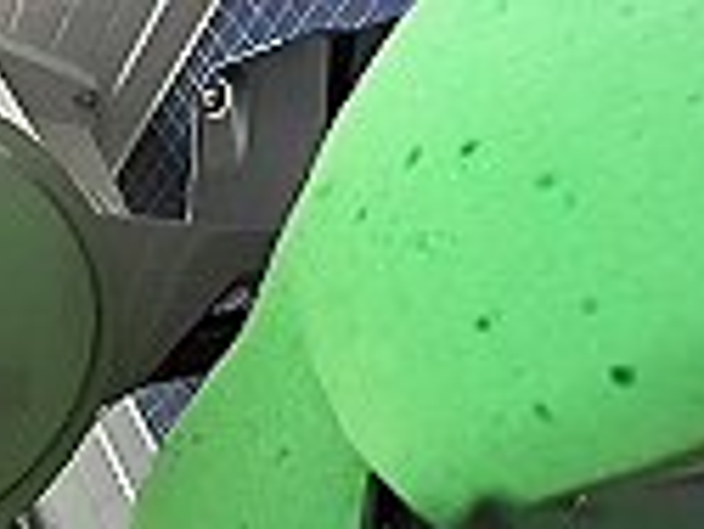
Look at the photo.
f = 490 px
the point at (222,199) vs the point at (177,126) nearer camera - the point at (222,199)
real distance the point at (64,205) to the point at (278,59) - 527 mm
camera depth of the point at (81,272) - 146 mm
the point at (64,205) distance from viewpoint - 142 mm
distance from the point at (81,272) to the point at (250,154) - 505 mm
